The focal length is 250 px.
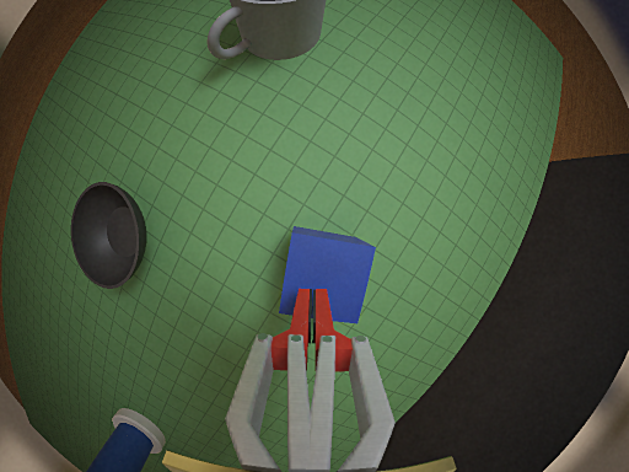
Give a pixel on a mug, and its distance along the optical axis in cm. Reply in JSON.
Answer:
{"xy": [270, 28], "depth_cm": 14.7}

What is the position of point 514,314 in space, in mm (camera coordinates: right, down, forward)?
(478, 187, 440)

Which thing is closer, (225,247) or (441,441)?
(225,247)

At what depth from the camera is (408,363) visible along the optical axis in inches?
9.57

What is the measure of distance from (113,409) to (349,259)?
1.417 ft

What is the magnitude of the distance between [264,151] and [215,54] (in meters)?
0.099

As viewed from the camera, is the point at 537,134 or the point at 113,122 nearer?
the point at 113,122

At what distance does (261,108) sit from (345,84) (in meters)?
0.083

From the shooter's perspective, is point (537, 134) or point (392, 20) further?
point (537, 134)

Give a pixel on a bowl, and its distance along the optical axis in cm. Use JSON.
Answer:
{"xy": [108, 235], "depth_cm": 20.0}

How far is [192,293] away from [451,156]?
0.293 metres

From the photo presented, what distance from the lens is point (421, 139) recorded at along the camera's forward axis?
0.215 meters

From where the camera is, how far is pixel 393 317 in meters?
0.234

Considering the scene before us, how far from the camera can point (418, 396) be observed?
0.252 metres

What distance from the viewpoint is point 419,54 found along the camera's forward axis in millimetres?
204

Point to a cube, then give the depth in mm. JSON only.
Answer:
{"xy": [328, 271], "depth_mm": 165}

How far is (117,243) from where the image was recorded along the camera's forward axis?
0.202 metres

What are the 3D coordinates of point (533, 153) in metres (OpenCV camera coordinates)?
(0.292, -0.110, 0.226)

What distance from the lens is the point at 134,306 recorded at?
215 mm

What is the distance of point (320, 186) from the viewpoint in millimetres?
215
